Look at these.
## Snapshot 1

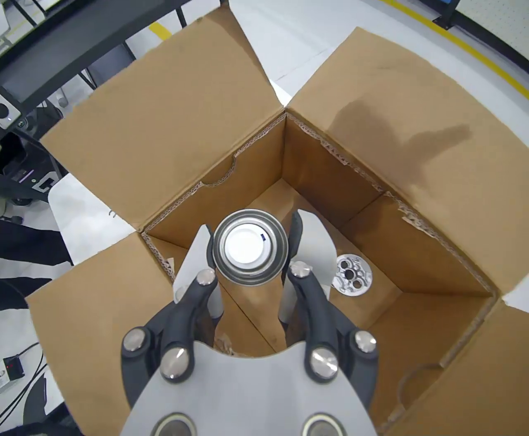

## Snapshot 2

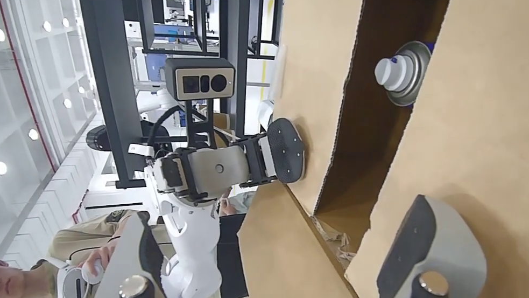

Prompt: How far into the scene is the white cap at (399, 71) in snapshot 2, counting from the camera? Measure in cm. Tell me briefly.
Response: Estimated at 16.1 centimeters.

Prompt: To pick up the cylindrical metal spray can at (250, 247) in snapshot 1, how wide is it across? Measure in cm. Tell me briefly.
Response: Maybe 3.9 centimeters.

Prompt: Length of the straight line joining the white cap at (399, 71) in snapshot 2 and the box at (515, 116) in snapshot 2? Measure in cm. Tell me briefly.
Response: approx 9.9 centimeters

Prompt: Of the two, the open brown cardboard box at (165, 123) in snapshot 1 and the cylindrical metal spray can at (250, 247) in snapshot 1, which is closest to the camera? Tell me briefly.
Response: The cylindrical metal spray can.

